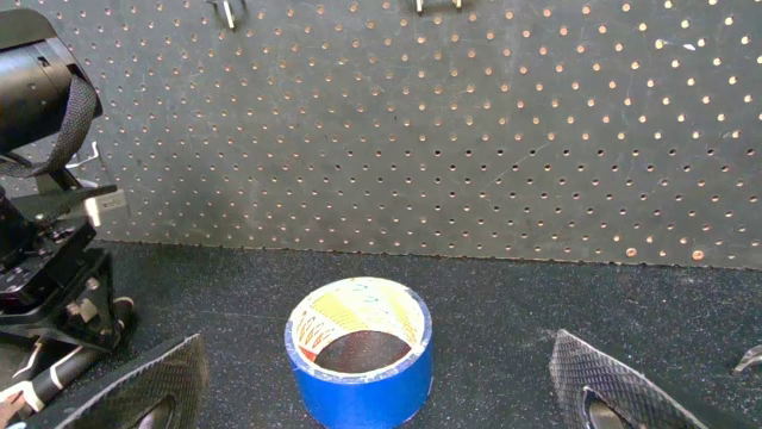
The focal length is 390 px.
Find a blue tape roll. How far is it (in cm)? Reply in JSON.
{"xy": [376, 398], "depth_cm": 21.2}
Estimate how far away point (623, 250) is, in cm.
33.7
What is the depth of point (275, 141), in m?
0.356
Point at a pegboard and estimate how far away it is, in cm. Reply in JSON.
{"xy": [530, 130], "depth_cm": 30.9}
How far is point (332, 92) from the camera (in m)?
0.327
